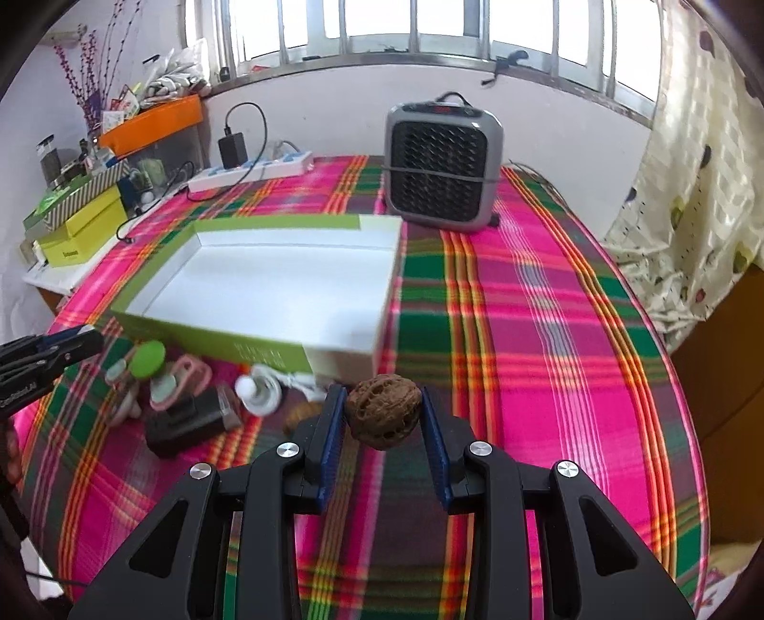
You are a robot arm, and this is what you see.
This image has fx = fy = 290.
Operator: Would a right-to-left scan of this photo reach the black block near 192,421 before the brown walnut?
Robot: No
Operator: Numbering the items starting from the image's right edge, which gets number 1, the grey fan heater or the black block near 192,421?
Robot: The grey fan heater
